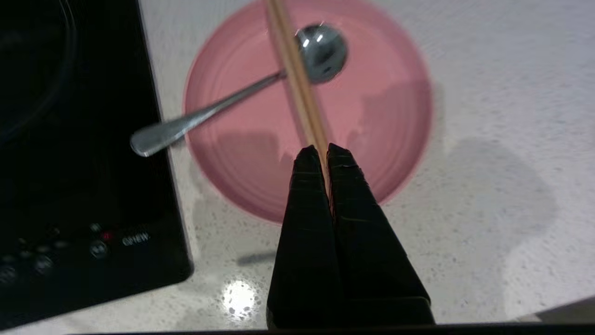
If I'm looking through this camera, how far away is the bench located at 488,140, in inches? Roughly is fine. about 11 in
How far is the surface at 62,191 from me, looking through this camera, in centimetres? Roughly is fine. about 26 cm
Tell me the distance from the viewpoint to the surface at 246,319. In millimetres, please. about 244 mm
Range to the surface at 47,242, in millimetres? about 250 mm
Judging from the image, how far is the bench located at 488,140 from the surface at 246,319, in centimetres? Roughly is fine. about 26 cm
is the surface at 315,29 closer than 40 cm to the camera yes
